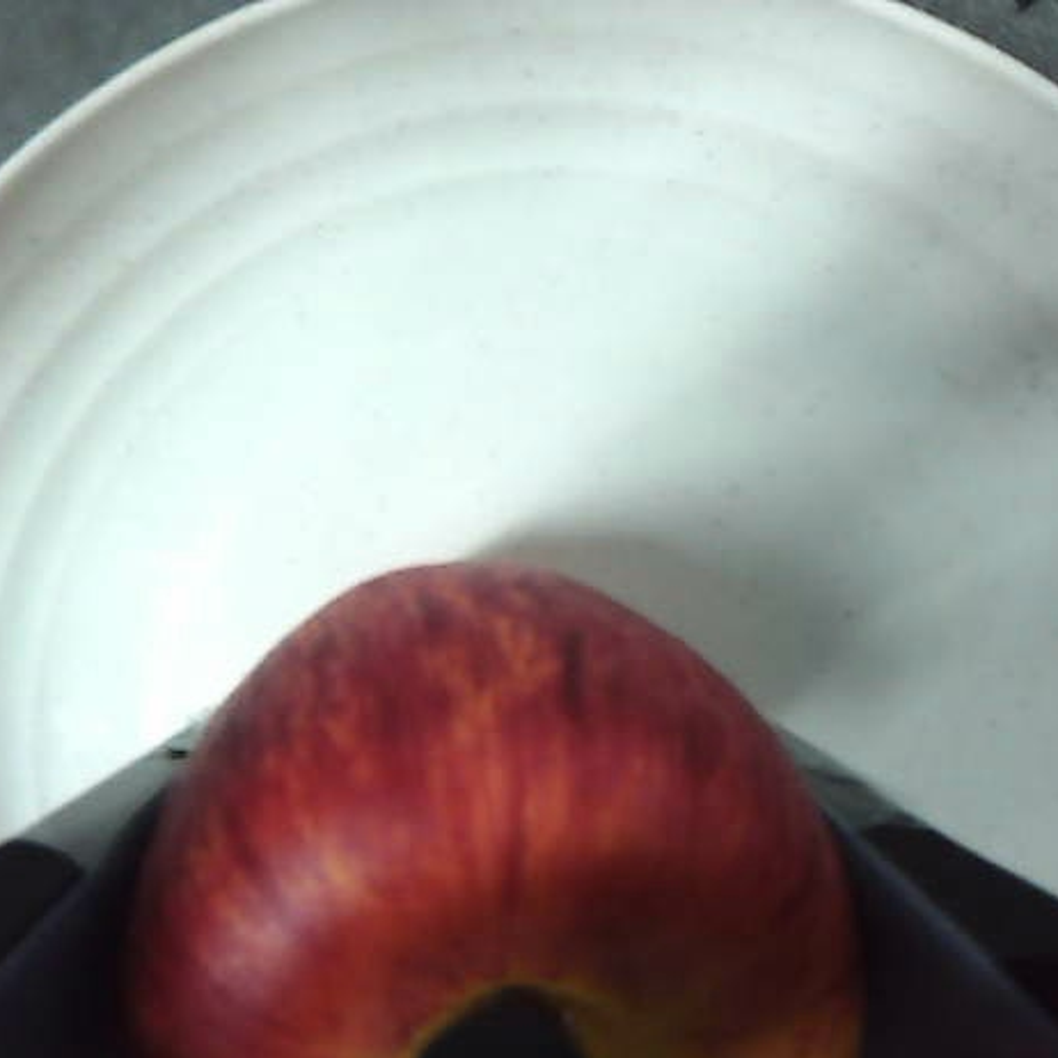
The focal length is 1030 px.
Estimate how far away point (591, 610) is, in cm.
9.5
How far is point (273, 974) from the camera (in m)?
0.076
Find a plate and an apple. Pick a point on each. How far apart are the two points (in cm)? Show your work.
Plate: at (772, 319), depth ≈ 14.2 cm
Apple: at (482, 791), depth ≈ 7.8 cm
Gap across the image ≈ 6.4 cm
Depth gap = 14.2 - 7.8 = 6.4 cm
Total distance = √(gap across the image² + depth gap²) = √(6.4² + 6.4²) = 9.1 cm
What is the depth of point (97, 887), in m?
0.092
